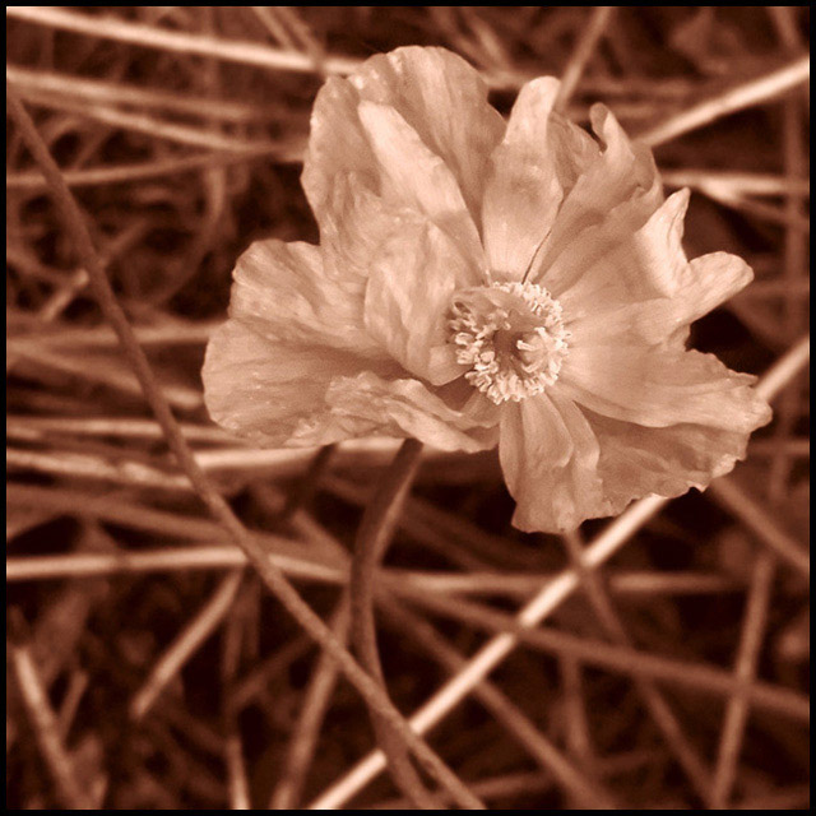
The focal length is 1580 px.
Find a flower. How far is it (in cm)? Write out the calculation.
Pixel: (486, 300)
Edges: (256, 242), (769, 415)
Size in the image = √((769 - 256)² + (415 - 242)²) = 541 px
Real size ≈ 7.0 cm
Distance from the camera = focal length × real size / size in the image = 1580 × 7.0 / 541 = 20.4 cm
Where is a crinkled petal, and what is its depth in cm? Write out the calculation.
Pixel: (661, 386)
Edges: (561, 369), (768, 407)
Size in the image = √((768 - 561)² + (407 - 369)²) = 210 px
Real size ≈ 2.7 cm
Distance from the camera = focal length × real size / size in the image = 1580 × 2.7 / 210 = 20.3 cm
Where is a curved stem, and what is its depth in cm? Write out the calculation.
Pixel: (362, 607)
Edges: (403, 444), (416, 806)
Size in the image = √((416 - 403)² + (806 - 444)²) = 362 px
Real size ≈ 5.0 cm
Distance from the camera = focal length × real size / size in the image = 1580 × 5.0 / 362 = 21.8 cm
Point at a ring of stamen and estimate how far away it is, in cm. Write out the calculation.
Pixel: (509, 338)
Edges: (471, 288), (545, 389)
Size in the image = √((545 - 471)² + (389 - 288)²) = 125 px
Real size ≈ 1.7 cm
Distance from the camera = focal length × real size / size in the image = 1580 × 1.7 / 125 = 21.5 cm
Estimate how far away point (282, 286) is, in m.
0.198
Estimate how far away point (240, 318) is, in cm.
19.9
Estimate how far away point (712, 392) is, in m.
0.204
